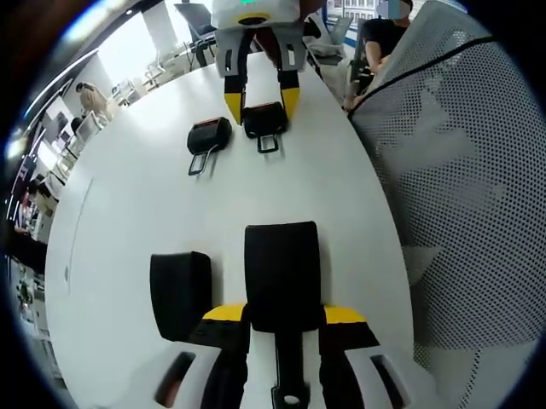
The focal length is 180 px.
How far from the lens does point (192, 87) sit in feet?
1.064

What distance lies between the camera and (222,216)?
0.532 feet

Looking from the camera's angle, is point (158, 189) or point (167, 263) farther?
point (158, 189)

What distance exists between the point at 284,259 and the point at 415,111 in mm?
175

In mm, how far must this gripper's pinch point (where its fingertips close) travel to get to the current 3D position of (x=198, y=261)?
72

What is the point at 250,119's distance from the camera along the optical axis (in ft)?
0.627

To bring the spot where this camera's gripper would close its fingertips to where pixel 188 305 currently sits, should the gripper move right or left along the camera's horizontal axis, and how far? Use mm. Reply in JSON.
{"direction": "left", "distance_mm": 70}

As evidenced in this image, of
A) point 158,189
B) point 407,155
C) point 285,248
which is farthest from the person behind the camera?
point 158,189

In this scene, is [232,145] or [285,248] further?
[232,145]

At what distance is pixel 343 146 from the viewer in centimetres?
18.3

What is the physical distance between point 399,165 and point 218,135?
202 mm

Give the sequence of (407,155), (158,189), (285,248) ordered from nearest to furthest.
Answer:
(285,248) < (407,155) < (158,189)

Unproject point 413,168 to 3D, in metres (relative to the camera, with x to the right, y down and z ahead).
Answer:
(0.124, -0.046, 0.133)

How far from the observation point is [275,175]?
0.572ft

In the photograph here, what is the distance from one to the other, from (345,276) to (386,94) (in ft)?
0.625

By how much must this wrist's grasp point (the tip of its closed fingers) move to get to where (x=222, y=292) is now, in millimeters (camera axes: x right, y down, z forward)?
(-52, 3, 18)

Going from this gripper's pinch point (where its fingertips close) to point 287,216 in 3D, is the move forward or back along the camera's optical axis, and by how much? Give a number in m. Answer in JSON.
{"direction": "forward", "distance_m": 0.040}

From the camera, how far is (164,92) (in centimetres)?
36.6

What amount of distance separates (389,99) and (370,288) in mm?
188

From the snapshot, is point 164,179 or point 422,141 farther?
point 164,179

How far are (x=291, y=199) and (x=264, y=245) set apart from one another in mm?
66

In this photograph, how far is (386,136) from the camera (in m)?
0.160

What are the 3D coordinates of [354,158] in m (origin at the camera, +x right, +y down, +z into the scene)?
(0.078, -0.063, 0.176)

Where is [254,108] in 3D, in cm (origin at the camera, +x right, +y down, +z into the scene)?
(-3.4, -13.5, 19.6)

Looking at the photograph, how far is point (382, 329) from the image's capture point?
10.9 centimetres

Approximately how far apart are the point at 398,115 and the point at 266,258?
0.599ft

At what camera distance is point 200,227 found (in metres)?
0.159
